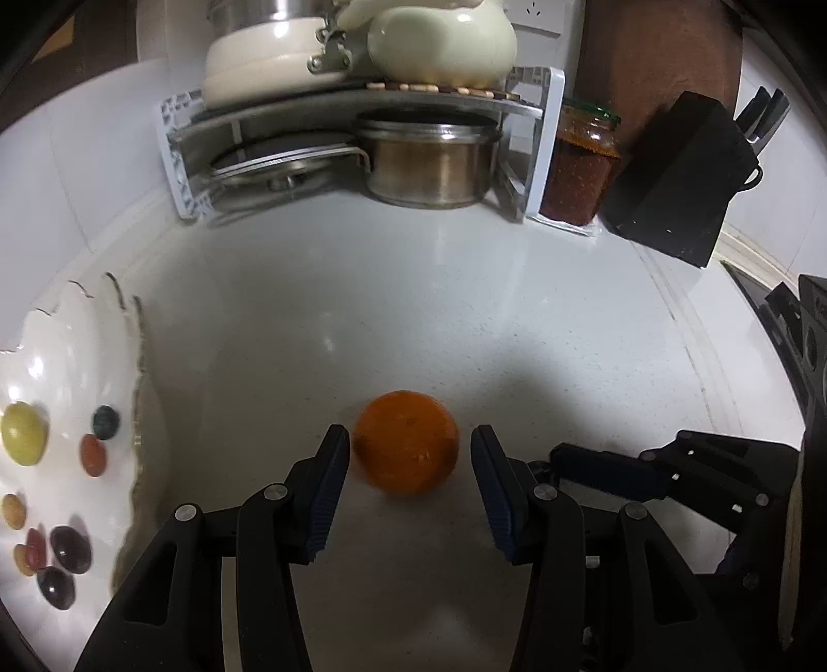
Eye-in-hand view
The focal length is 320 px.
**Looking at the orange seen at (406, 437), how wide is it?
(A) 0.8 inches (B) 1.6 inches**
B

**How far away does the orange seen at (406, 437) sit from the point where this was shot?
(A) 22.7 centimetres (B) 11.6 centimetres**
B

